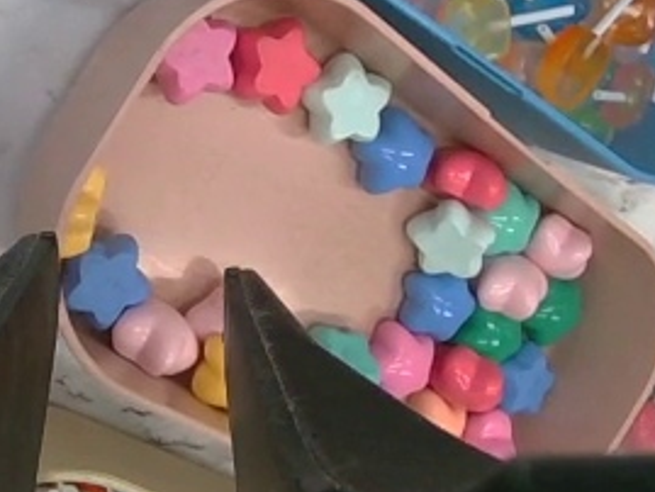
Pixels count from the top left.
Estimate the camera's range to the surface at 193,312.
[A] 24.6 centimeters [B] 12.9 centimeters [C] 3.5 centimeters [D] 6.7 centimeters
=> [A]
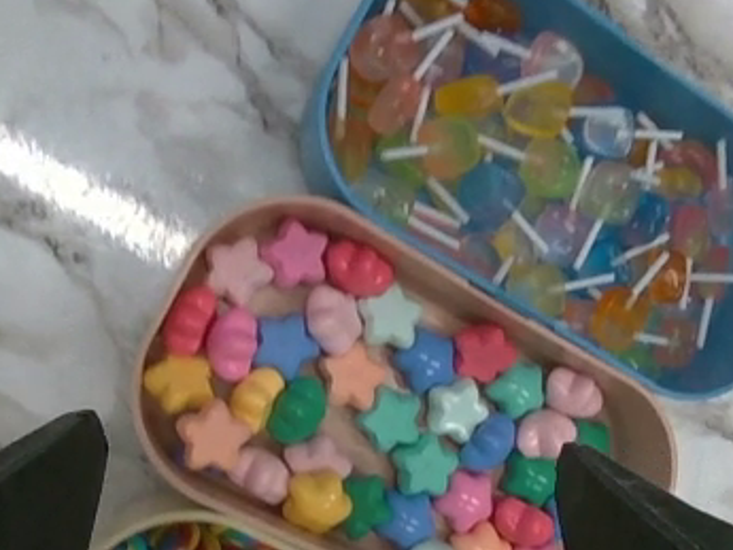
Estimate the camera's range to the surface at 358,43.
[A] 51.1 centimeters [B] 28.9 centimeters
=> [B]
